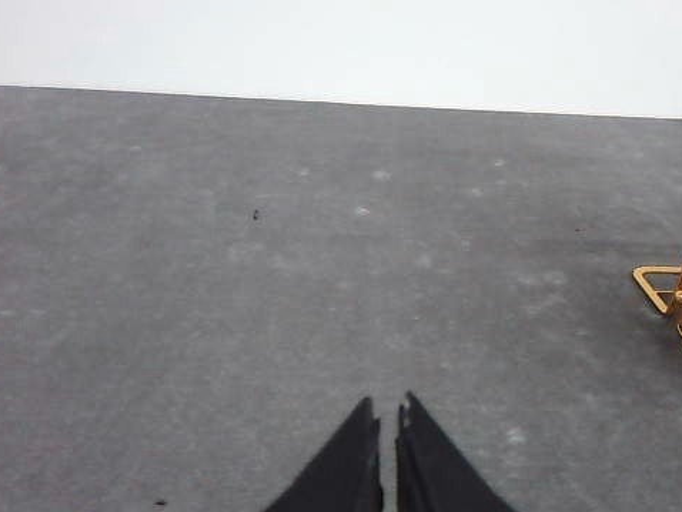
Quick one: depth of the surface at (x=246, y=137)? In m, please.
0.605 meters
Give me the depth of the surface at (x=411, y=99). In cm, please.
70.0 centimeters
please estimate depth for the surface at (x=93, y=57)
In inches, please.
27.1 inches
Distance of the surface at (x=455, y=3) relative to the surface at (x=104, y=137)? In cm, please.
36.0 centimeters
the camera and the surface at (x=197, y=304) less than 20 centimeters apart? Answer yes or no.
No
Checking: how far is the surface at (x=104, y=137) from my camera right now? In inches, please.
23.2 inches
